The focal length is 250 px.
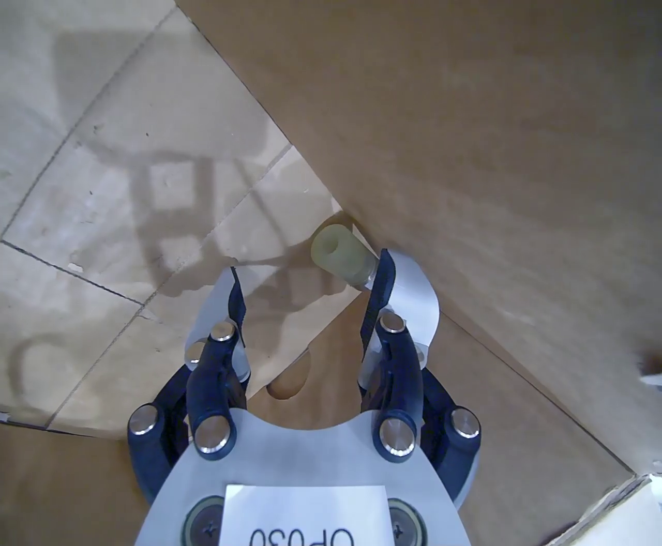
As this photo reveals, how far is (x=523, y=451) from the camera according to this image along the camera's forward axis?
3.88 inches

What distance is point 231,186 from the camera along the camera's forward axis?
114 mm

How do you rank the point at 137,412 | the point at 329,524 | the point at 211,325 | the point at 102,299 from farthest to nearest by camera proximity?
the point at 102,299 > the point at 211,325 > the point at 137,412 > the point at 329,524

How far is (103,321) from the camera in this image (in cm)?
12.2

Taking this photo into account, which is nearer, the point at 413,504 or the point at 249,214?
the point at 413,504

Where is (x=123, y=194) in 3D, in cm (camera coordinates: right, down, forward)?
(-7.6, -3.0, 10.0)

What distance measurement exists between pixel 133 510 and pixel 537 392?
9.31 inches

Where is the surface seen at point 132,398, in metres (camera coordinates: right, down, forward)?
(-0.111, 0.080, 0.153)

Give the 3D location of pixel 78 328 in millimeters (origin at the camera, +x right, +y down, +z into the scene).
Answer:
(-113, 28, 119)

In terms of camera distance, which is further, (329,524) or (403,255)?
(403,255)

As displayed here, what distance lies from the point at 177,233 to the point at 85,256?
0.037 metres

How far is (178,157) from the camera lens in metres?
0.100

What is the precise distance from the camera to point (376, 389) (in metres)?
0.073

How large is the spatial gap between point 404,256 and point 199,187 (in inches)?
3.72

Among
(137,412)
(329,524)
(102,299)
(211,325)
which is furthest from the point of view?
(102,299)

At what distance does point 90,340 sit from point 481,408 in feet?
0.647

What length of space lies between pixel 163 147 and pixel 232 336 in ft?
0.257

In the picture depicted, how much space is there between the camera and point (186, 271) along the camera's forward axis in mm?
126

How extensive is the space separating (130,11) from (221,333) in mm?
111

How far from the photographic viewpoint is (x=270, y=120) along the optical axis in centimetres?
10.7

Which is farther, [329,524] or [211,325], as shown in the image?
[211,325]

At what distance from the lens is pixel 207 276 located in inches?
5.20

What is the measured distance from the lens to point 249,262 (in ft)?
0.452
